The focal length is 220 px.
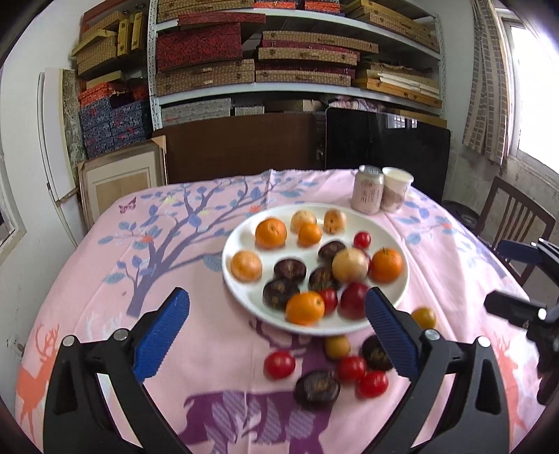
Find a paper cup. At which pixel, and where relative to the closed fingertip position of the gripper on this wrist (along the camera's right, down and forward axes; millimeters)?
(397, 189), offset (252, -120, 262)

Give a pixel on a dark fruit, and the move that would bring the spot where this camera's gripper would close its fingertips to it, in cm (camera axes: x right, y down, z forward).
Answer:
(316,389), offset (3.5, 10.4, 1.6)

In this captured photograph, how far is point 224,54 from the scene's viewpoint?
0.747 m

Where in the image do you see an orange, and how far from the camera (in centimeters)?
(305, 308), 19.2 centimeters

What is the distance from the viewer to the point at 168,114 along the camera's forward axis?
3.157 feet

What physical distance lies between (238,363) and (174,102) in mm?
1244

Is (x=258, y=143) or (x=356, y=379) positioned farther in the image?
(x=258, y=143)

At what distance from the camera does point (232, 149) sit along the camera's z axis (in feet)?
3.512

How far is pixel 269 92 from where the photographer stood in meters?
1.079

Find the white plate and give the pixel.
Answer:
(245, 290)

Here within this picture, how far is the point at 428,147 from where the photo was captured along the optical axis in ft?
3.520

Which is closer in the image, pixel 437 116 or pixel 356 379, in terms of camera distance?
pixel 356 379

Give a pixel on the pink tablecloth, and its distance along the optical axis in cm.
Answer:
[105,265], 29.1 cm

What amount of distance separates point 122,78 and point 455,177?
245.8 cm

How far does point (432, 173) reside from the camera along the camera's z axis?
3.789 feet

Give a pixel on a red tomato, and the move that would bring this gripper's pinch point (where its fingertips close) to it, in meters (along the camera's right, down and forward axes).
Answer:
(280,364), offset (0.004, 0.085, 0.034)

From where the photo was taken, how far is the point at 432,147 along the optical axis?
1.070m

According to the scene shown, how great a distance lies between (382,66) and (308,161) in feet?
2.918

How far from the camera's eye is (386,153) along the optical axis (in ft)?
3.553

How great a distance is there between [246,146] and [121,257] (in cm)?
91.5

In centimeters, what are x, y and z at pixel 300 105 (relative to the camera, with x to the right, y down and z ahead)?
(13.5, -69.8, 105.6)

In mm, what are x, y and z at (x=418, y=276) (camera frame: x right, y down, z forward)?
(220, 71, 274)

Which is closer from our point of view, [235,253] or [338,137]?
[235,253]
